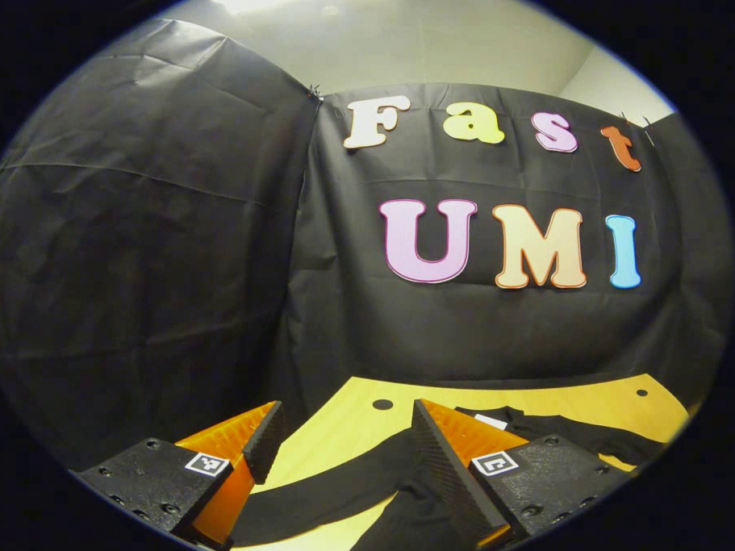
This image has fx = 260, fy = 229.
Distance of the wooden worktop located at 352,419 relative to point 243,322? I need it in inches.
Roughly 16.7 inches.

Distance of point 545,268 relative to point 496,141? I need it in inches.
Roughly 21.9 inches.

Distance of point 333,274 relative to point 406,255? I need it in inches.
Roughly 11.1 inches.

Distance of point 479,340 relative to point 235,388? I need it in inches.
Roughly 29.4 inches.

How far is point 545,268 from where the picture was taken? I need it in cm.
Roughly 66.6 centimeters.

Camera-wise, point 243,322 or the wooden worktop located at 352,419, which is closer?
The wooden worktop located at 352,419.

